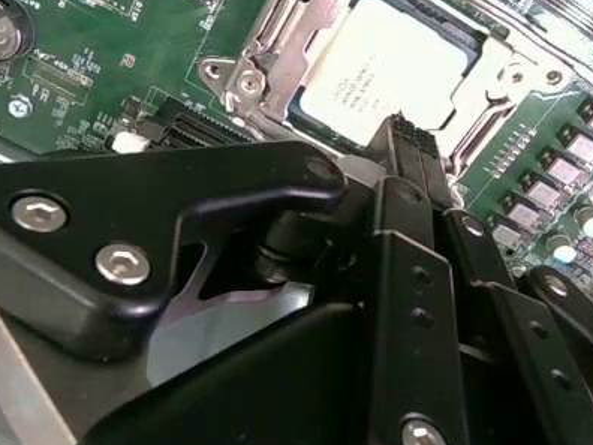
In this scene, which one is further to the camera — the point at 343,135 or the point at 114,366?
the point at 343,135

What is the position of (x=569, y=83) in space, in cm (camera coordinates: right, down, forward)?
(8.7, -4.4, 18.0)

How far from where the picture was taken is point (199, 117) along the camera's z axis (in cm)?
20.1

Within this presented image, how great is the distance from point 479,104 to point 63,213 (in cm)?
14.0

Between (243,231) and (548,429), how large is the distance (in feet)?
0.200

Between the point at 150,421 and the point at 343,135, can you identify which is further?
the point at 343,135

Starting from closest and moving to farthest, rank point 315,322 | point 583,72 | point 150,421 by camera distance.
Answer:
1. point 150,421
2. point 315,322
3. point 583,72

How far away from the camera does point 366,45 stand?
0.570 feet

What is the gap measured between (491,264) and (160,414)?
7.3cm

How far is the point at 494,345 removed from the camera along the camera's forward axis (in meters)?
0.092

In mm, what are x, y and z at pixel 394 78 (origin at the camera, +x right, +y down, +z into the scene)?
(30, -44, 178)

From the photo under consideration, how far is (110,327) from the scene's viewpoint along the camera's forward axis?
2.82 inches

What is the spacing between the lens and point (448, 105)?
18.2 centimetres

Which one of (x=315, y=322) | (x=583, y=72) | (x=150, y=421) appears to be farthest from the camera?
(x=583, y=72)

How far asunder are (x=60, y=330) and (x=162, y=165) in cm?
3.3

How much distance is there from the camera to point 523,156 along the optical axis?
0.642 feet

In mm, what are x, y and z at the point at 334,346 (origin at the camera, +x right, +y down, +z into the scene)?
(5, 17, 82)

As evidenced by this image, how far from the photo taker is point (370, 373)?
0.234ft

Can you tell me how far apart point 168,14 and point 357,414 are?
15.2 cm

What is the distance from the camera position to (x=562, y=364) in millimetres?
85

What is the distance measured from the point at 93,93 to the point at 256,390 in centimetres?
16.0

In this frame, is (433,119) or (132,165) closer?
(132,165)

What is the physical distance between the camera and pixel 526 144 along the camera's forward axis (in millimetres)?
193
